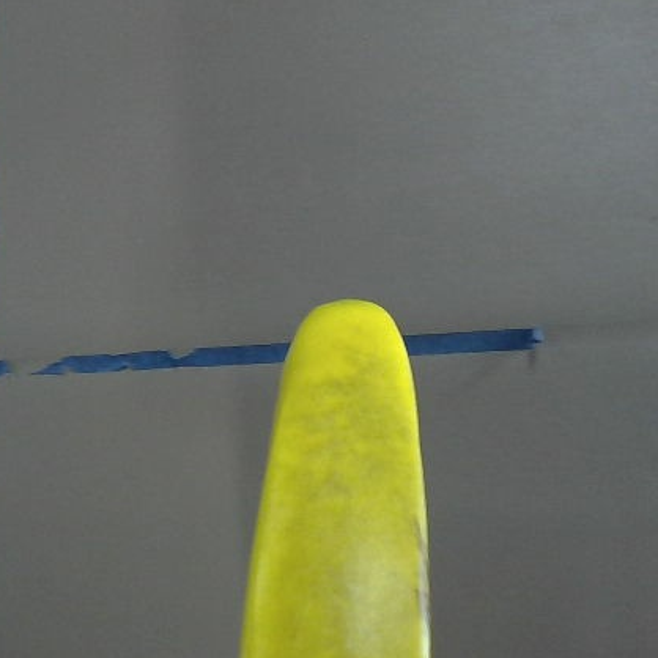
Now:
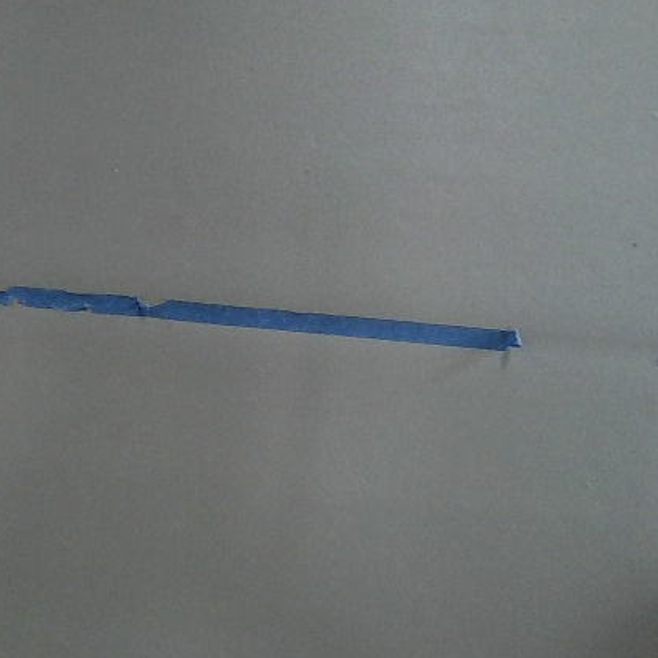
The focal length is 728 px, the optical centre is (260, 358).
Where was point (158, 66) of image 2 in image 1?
[167, 143]
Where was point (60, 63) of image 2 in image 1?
[86, 158]
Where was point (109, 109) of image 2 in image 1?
[130, 188]
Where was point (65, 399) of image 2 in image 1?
[117, 452]
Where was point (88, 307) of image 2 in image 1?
[129, 366]
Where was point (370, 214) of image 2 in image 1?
[374, 238]
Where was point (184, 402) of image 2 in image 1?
[222, 442]
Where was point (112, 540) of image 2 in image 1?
[170, 582]
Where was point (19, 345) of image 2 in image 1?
[75, 409]
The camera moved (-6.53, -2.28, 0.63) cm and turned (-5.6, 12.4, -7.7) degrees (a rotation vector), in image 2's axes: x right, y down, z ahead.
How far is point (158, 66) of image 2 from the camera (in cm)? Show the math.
Match in image 1: (167, 143)
Lens distortion: small
Without the rotation = (167, 143) rotated by (5.6, -12.4, 7.7) degrees = (32, 27)
Disparity in x = 32 - 158 = -126 px
Pixels from centre = 32 - 260 = -228 px
Depth = (focal length * move right - pixels from centre * move ahead) / disparity = (728 * (-6.53) - (-228) * 0.63) / (-126) = (-4753.84 - (-143.64)) / (-126) = -4610.2 / (-126) = 36.6 cm
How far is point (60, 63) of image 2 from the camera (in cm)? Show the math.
Match in image 1: (86, 158)
Lens distortion: small
Without the rotation = (86, 158) rotated by (5.6, -12.4, 7.7) degrees = (-64, 24)
Disparity in x = -64 - 60 = -124 px
Pixels from centre = -64 - 260 = -324 px
Depth = (focal length * move right - pixels from centre * move ahead) / disparity = (728 * (-6.53) - (-324) * 0.63) / (-124) = (-4753.84 - (-204.12)) / (-124) = -4549.72 / (-124) = 36.7 cm
